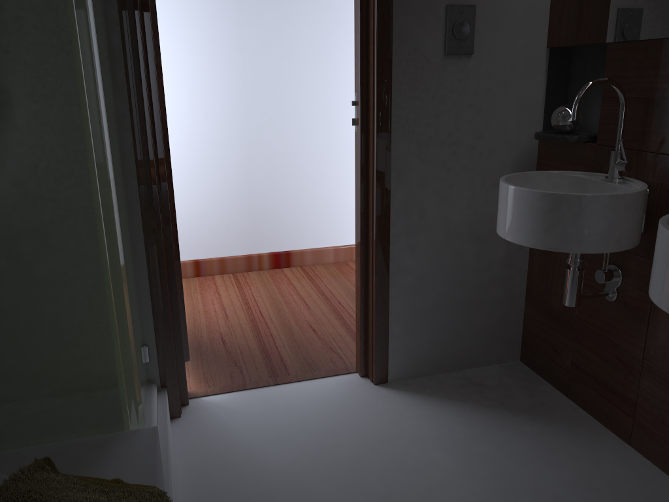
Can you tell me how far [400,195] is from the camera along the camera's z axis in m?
2.12

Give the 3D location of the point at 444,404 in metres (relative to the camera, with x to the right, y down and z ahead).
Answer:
(0.41, 0.58, 2.17)

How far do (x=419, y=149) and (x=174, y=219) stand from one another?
3.02 feet

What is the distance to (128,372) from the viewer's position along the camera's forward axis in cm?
124

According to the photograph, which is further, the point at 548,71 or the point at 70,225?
the point at 548,71

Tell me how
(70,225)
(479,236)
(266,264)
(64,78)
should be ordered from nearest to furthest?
(64,78) → (70,225) → (479,236) → (266,264)

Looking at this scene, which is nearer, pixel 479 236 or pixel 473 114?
pixel 473 114

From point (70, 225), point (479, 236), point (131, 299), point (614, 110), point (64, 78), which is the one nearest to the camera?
point (64, 78)

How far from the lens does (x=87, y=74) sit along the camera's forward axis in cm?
106

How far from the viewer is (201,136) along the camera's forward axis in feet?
11.1

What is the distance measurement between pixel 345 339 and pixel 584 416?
1.07m

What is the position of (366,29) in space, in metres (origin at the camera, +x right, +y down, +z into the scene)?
(0.11, -0.77, 2.00)

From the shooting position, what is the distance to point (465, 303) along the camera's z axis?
2.33 meters

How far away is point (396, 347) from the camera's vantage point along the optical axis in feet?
7.53

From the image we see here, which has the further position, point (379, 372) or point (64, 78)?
point (379, 372)

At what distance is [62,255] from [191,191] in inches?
93.6

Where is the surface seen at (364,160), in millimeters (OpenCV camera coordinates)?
(111, -332, 2125)

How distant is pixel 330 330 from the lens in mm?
2810

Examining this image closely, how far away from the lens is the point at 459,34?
6.55 ft

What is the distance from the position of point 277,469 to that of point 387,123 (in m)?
1.21

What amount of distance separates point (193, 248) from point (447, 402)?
1980 millimetres

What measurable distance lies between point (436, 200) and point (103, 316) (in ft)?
4.40

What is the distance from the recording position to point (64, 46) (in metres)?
1.04
